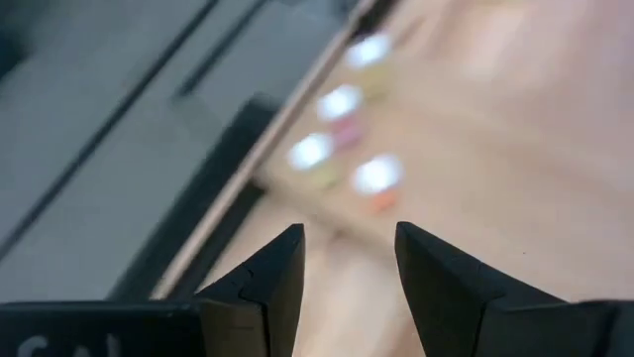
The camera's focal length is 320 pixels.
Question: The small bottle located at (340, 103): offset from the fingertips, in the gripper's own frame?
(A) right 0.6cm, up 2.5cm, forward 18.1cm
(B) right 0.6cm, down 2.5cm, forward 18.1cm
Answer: A

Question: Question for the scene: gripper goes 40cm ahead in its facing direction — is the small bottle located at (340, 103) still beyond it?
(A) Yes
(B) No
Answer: B

